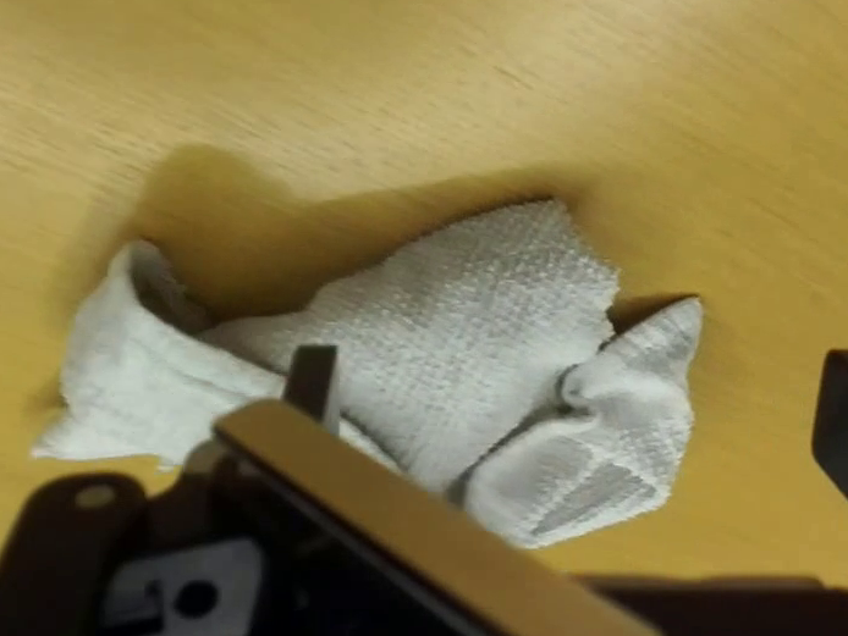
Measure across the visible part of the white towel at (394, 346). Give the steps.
Real size ≈ 24.0 cm
Edge pixels: (95, 291), (688, 401)
Size in the image = √((688 - 95)² + (401 - 291)²) = 603 px
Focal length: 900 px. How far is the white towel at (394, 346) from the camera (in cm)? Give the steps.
Distance from the camera = focal length · real size / size in the image = 900 · 24.0 / 603 = 35.8 cm
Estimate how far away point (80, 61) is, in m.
0.31
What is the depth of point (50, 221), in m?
0.36
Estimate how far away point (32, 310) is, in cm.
38.7
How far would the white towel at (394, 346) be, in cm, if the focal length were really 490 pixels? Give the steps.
Distance from the camera = focal length · real size / size in the image = 490 · 24.0 / 603 = 19.5 cm
